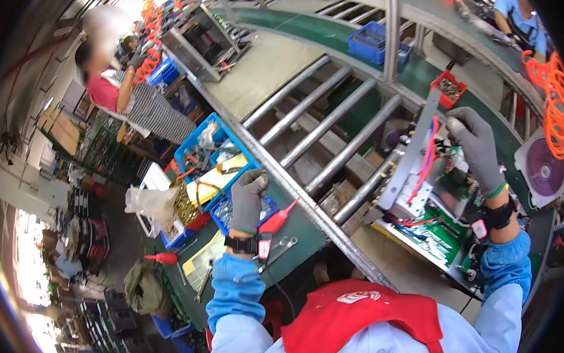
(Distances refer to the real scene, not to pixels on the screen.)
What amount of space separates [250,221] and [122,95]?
1.003 m

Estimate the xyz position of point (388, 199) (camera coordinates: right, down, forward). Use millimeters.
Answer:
(144, 31, 236)

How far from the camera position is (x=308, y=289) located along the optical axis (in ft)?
3.993

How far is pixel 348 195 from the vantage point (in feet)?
3.045

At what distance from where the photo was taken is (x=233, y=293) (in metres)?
0.313

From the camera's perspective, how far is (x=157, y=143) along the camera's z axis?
1649mm

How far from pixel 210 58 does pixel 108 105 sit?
0.662 meters

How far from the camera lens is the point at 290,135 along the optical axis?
4.271 ft

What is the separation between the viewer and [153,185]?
0.884 meters

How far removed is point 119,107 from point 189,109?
0.918 metres

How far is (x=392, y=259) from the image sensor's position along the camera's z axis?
514mm

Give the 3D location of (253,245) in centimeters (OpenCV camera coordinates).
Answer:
(-6.1, 14.7, 39.7)

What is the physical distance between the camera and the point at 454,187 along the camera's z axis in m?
0.298

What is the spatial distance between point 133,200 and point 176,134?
0.750 m

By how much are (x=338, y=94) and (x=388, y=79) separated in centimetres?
92.9

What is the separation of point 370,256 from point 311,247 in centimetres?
19.6

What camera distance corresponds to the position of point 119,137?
1.525 meters

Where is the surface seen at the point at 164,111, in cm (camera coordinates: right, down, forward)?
(-76.3, -41.8, 105.4)

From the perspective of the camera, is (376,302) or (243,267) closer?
(376,302)
